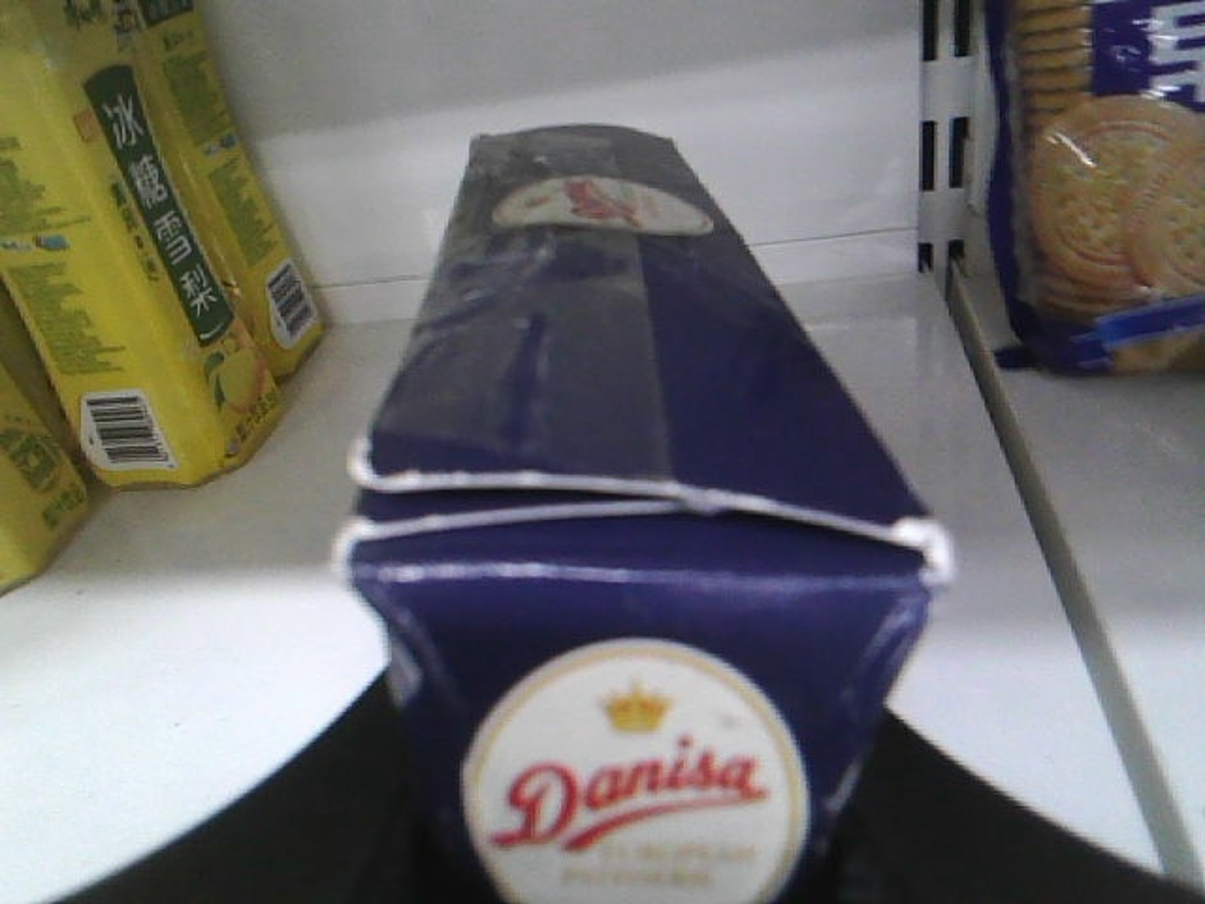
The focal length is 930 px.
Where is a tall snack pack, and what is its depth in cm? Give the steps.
Position in the image: (637, 547)
Opposite edges: (357, 444), (904, 659)
Span in pixels = sqrt((904 - 357)^2 + (659 - 444)^2) = 588 px
Real span: about 4.3 cm
Distance = focal length * real span / span in pixels = 930 * 4.3 / 588 = 6.8 cm
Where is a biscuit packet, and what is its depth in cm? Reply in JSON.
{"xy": [1098, 177], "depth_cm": 26.7}
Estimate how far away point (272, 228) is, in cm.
38.5
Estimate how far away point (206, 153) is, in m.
0.34
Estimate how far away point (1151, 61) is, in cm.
24.9
